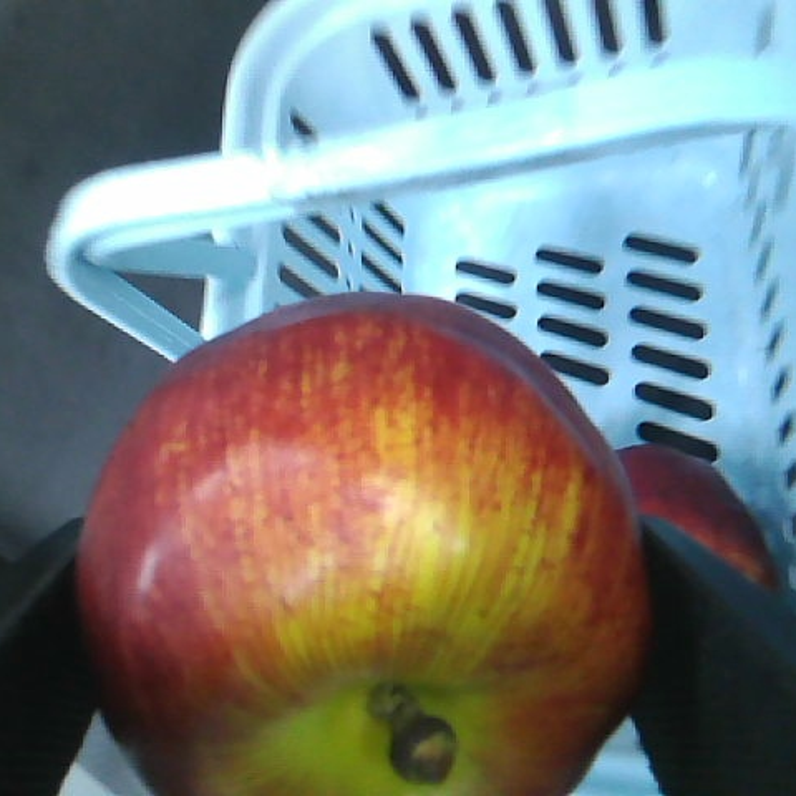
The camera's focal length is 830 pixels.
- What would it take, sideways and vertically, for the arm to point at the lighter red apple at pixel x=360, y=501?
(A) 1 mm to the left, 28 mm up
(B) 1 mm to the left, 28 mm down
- (A)
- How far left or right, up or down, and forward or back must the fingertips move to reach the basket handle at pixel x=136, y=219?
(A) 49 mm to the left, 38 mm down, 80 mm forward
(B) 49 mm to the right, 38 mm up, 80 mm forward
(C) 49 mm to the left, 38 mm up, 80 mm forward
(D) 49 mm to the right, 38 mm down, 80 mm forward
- (C)
